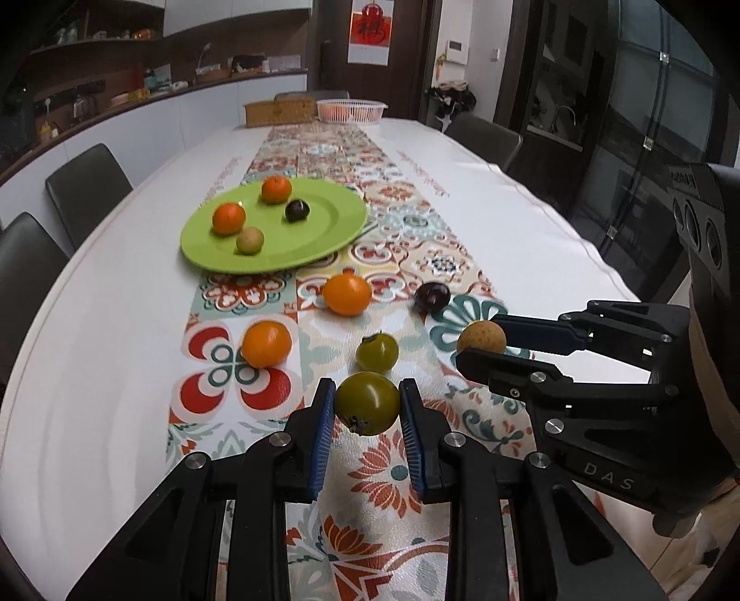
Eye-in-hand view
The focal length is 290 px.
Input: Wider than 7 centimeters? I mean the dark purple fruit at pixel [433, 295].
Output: no
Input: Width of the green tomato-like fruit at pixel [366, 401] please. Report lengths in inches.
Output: The green tomato-like fruit at pixel [366, 401]: about 1.1 inches.
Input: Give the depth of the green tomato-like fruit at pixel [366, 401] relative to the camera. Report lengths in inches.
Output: 4.3 inches, roughly.
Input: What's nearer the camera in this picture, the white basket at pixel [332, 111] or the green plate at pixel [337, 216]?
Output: It's the green plate.
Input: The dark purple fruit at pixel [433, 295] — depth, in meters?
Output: Close to 0.224 meters.
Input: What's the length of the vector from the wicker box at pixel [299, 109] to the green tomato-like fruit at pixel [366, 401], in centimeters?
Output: 104.5 centimeters
